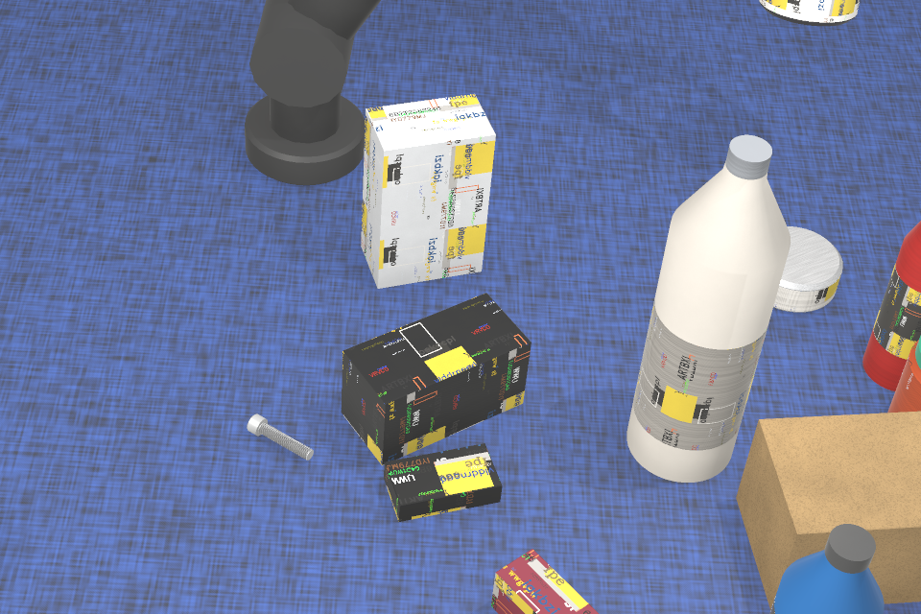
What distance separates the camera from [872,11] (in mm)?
1845

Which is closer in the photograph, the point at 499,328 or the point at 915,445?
the point at 915,445

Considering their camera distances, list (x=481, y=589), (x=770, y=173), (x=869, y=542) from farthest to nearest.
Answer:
(x=770, y=173) → (x=481, y=589) → (x=869, y=542)

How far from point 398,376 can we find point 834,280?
428 millimetres

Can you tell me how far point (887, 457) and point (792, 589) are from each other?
0.198 meters

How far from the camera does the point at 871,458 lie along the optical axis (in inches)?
48.84

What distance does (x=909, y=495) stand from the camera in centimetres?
121.7

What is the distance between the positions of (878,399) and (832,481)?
21.9cm

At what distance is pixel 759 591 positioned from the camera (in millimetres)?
1265

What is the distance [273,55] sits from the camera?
4.827 ft

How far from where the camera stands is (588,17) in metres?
1.798

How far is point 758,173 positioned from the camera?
1.148m

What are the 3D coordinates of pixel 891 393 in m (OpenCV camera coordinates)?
(0.371, 0.075, 1.424)

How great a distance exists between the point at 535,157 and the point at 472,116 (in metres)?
0.228

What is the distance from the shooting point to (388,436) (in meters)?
1.306

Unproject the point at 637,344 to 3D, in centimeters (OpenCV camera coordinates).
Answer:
(15.5, 3.3, 144.5)

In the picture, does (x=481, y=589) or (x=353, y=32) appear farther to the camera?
(x=353, y=32)
